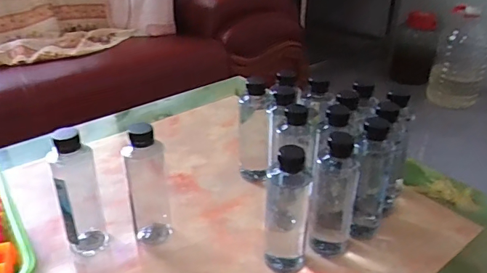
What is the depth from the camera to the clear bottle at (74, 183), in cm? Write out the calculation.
Opposite edges: (60, 128), (93, 255)
Physical span across the view ≈ 17.2 cm
Apparent span = sqrt((93 - 60)^2 + (255 - 128)^2) = 131 px
Focal length ≈ 440 px
Depth = focal length * physical span / apparent span = 440 * 17.2 / 131 = 57.8 cm
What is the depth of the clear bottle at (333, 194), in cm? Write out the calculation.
Opposite edges: (341, 131), (328, 257)
Physical span across the view ≈ 16.7 cm
Apparent span = sqrt((341 - 328)^2 + (257 - 131)^2) = 127 px
Depth = focal length * physical span / apparent span = 440 * 16.7 / 127 = 57.9 cm
